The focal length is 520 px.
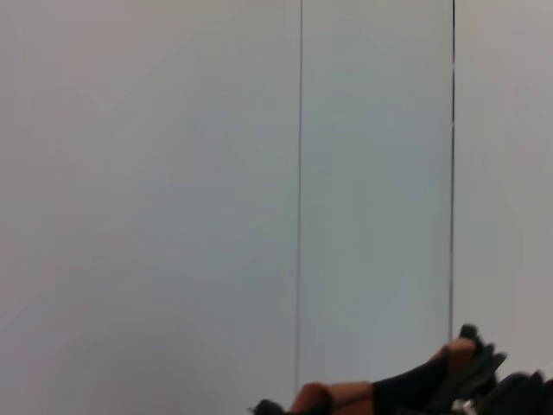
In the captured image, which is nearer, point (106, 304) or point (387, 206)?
point (106, 304)

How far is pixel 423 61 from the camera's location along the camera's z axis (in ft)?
2.60

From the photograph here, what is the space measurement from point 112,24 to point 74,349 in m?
0.26

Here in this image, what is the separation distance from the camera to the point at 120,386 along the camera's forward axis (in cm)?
43.9

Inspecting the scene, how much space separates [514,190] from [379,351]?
1.068 ft

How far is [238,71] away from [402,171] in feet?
1.05

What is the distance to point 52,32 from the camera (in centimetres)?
39.9

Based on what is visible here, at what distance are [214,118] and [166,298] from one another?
6.96 inches

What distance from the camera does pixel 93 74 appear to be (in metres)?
0.42

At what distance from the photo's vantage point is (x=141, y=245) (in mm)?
452

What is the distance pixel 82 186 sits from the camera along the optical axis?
416 mm

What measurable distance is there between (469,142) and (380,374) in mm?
393

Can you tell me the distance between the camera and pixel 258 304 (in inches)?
21.59

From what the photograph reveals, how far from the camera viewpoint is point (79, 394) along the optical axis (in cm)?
41.4

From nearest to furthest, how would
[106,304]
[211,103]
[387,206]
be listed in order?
[106,304]
[211,103]
[387,206]

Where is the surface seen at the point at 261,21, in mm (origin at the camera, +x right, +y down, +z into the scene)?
(-10, -198, 554)

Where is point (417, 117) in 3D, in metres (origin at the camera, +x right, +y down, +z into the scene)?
(0.217, -0.137, 0.780)

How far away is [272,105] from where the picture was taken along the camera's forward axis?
565 millimetres

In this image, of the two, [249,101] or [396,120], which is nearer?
[249,101]

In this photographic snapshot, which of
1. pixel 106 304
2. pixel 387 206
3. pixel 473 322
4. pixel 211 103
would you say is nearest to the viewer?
pixel 106 304

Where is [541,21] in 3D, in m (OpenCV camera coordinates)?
(0.393, -0.274, 0.771)

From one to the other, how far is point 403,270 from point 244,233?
0.32 m

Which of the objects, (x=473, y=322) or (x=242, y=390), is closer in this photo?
(x=242, y=390)
